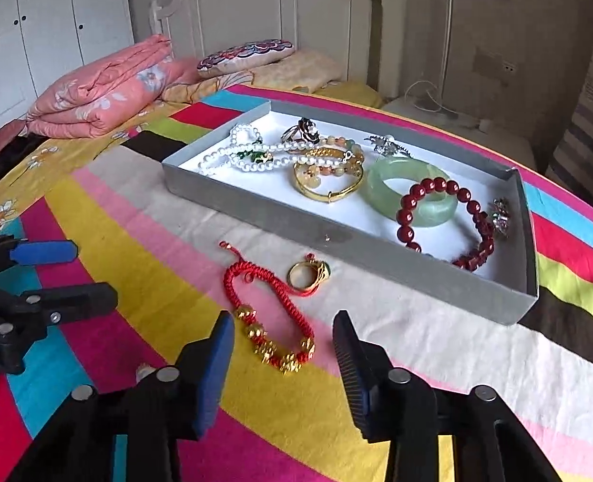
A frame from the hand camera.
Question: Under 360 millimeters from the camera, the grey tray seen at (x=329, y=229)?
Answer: Yes.

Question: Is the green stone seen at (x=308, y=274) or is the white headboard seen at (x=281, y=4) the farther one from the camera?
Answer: The white headboard.

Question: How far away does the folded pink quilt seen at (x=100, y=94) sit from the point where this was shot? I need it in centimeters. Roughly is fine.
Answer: 77 centimeters.

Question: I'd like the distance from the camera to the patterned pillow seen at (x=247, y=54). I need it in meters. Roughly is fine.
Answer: 0.85 meters.

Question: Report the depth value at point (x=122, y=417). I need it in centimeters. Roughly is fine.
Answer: 6 centimeters.

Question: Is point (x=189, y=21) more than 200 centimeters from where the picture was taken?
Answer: No.

